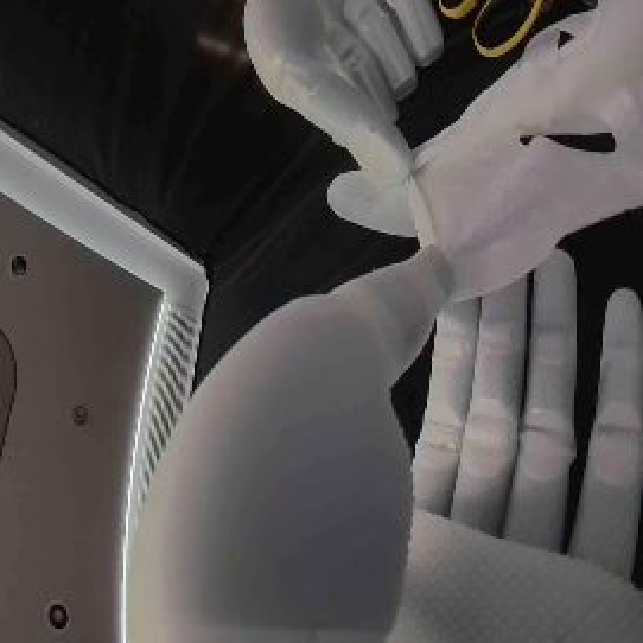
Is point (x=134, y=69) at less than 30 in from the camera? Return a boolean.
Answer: false
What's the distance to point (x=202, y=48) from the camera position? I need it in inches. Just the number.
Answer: 37.1
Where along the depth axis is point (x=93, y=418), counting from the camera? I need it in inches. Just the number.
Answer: 40.6
